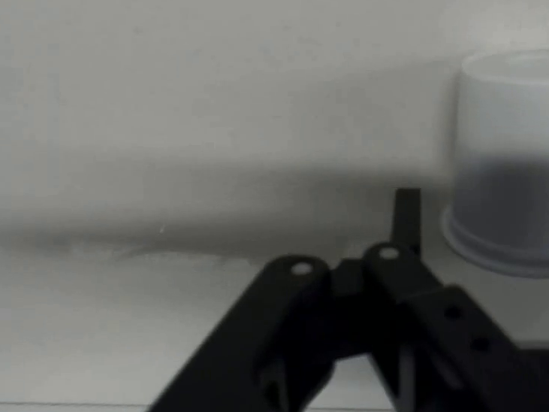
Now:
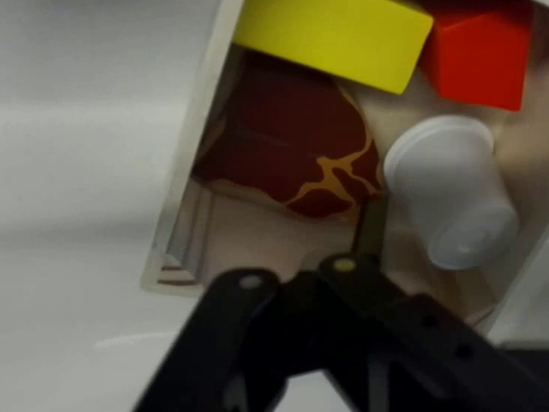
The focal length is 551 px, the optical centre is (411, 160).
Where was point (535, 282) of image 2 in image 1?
out of view
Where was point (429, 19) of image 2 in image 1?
out of view
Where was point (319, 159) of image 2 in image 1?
out of view
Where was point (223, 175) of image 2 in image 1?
out of view
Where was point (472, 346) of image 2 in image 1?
on the gripper
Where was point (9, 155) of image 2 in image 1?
out of view
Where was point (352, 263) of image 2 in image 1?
on the gripper
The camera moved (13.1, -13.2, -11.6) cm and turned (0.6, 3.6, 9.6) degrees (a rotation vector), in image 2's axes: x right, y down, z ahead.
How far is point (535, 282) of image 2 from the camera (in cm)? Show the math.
Same point in image 1: out of view, so can't triangulate
Depth by eye ≈ 30.1 cm
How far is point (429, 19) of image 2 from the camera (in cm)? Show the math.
Same point in image 1: out of view, so can't triangulate
Depth by eye ≈ 17.9 cm
